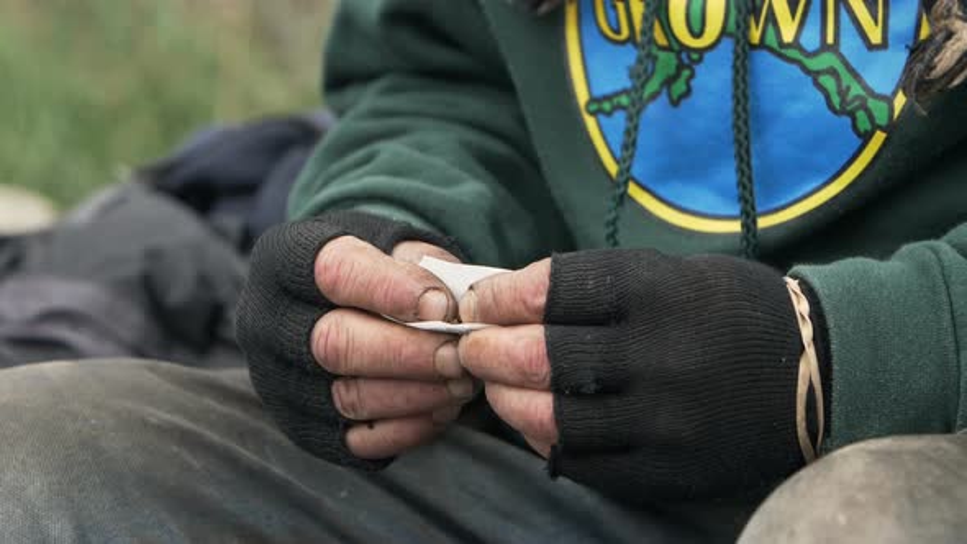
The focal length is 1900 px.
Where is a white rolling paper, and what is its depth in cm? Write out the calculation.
Location: (456, 287)
Edge pixels: (441, 331), (463, 264)
Span in pixels = sqrt((463 - 441)^2 + (331 - 264)^2) = 71 px
True span: about 2.4 cm
Distance from the camera = focal length * true span / span in pixels = 1900 * 2.4 / 71 = 64.2 cm
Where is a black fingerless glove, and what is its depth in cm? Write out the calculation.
Location: (672, 374)
Edge pixels: (548, 308), (797, 439)
Span in pixels = sqrt((797 - 548)^2 + (439 - 308)^2) = 281 px
True span: about 9.0 cm
Distance from the camera = focal length * true span / span in pixels = 1900 * 9.0 / 281 = 60.9 cm
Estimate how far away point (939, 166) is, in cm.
70.7
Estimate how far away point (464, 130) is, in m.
0.82
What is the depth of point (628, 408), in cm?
60.9
